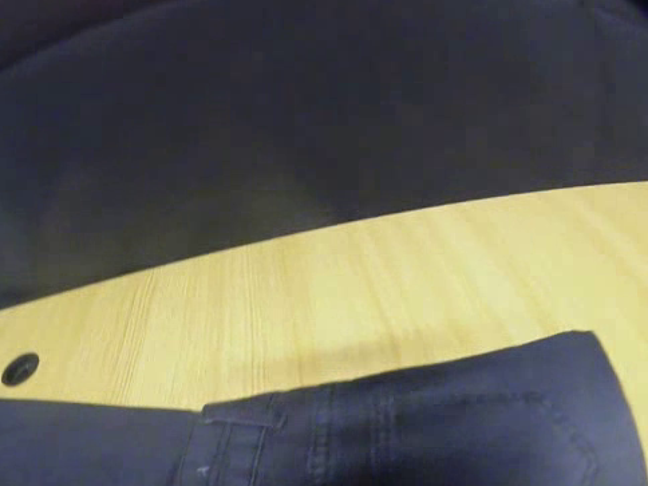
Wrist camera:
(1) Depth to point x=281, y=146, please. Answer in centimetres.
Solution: Roughly 38.2 centimetres.
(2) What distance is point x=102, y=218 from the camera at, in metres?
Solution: It's roughly 0.395 metres from the lens.
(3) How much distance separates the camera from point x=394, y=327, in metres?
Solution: The camera is 0.326 metres from point x=394, y=327.
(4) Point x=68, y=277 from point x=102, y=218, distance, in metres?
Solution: It's about 0.118 metres.
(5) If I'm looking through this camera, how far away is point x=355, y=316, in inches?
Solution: Looks like 13.5 inches.
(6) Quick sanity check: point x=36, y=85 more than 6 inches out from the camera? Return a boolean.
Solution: True
